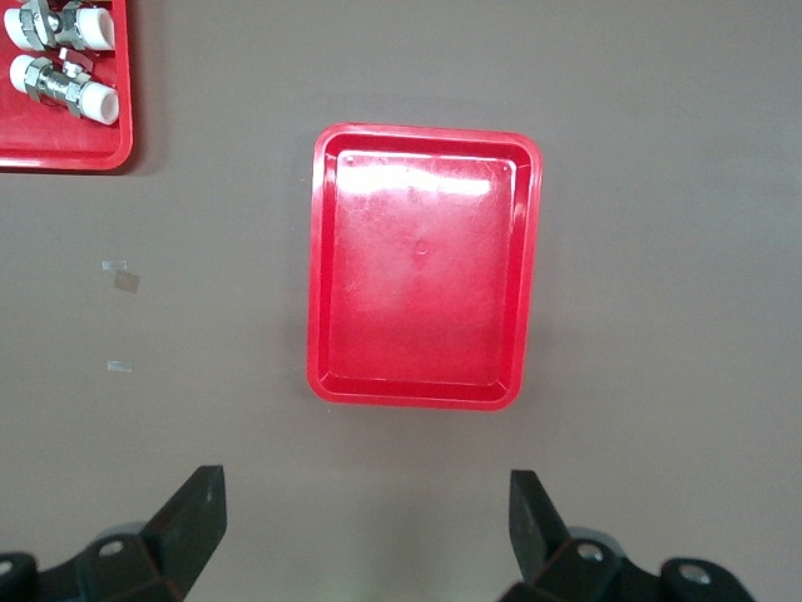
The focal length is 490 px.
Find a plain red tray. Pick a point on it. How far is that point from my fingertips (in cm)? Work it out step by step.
Where the fingertips would meet: at (372, 479), depth ≈ 16.4 cm
Plain red tray: at (422, 266), depth ≈ 60.4 cm
Ahead = object depth − fingertip depth = 60.4 − 16.4 = 44.0 cm
Right of the fingertips ≈ 3.4 cm
Down from the fingertips ≈ -10.5 cm
Total distance = √(ahead² + right² + down²) = √(44.0² + 3.4² + (-10.5)²) = 45.4 cm
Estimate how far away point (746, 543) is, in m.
0.660
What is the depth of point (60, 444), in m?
0.644
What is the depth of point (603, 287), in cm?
60.9
